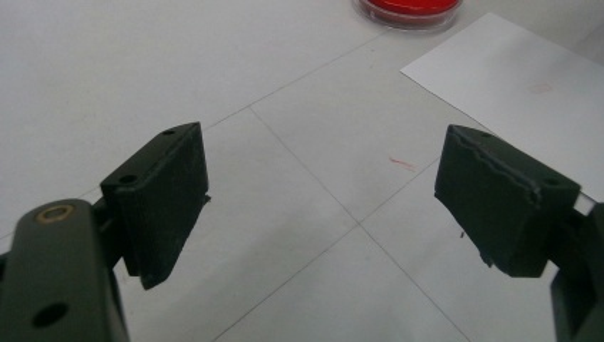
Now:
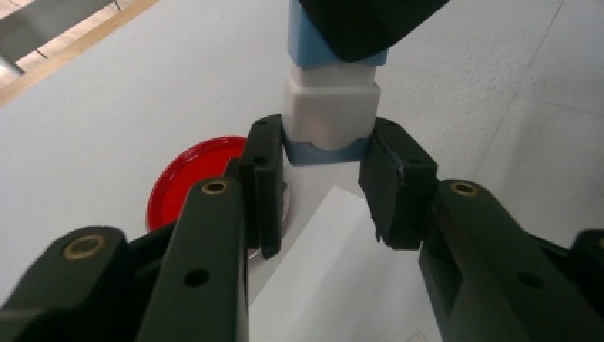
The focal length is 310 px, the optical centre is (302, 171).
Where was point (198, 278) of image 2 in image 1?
on the gripper
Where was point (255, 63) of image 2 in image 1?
out of view
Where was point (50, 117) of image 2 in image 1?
out of view
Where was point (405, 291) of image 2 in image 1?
[537, 68]
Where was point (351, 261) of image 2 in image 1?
[500, 48]
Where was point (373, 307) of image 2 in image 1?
[515, 70]
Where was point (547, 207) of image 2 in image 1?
out of view
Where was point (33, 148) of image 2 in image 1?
out of view
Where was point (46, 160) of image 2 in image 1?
out of view
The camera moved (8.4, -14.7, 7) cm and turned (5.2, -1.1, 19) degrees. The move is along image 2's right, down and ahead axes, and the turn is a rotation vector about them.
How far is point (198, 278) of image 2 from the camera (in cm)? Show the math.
Same point in image 1: it moves with the camera, so can't triangulate
Estimated depth: about 5.2 cm
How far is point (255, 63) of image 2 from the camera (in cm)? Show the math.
Same point in image 1: out of view, so can't triangulate
Estimated depth: about 25.5 cm
